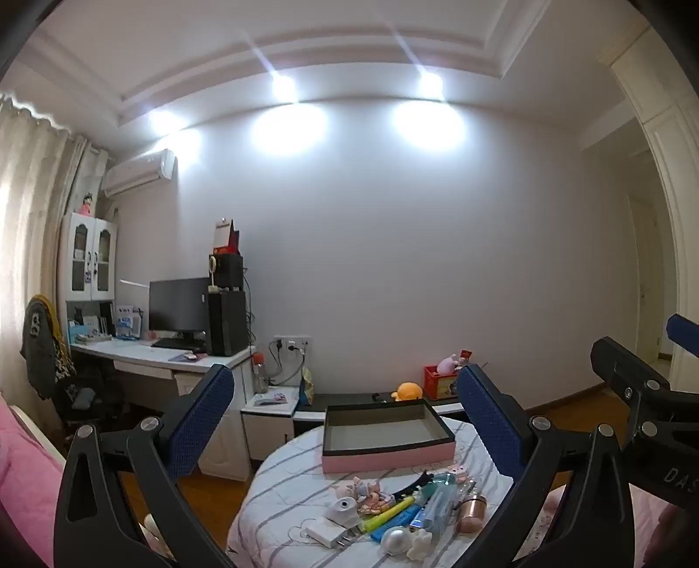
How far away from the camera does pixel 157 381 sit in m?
1.764

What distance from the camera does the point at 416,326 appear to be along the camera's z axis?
1677 mm

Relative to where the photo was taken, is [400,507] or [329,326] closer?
[400,507]

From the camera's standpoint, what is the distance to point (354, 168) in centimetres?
171.7

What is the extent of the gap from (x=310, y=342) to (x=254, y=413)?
582 millimetres

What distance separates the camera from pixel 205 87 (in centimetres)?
136.6

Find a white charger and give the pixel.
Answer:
[326,535]

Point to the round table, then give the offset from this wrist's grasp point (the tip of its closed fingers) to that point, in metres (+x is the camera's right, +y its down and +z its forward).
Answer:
(280, 494), offset (-0.112, 0.339, 0.243)

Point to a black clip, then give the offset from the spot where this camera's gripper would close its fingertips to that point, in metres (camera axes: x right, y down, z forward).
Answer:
(412, 485), offset (0.120, 0.304, 0.228)

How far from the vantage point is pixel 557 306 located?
164.8 cm

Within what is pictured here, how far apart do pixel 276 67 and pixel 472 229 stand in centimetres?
177.1

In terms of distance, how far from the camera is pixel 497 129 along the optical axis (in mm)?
1690

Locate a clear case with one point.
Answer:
(438,507)

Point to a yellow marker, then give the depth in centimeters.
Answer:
(390, 512), 30.6 centimeters

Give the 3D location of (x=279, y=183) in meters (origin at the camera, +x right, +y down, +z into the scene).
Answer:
(-0.431, -0.716, 1.729)

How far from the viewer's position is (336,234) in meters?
1.705

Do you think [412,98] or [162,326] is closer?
[162,326]

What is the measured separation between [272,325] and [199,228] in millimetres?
893

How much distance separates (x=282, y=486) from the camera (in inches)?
15.72

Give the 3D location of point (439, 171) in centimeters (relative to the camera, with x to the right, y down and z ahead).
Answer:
(68.6, -82.7, 170.1)

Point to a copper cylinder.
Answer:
(471, 511)

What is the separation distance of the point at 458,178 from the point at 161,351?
232.2 centimetres

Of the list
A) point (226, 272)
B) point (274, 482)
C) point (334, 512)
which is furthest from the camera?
point (226, 272)
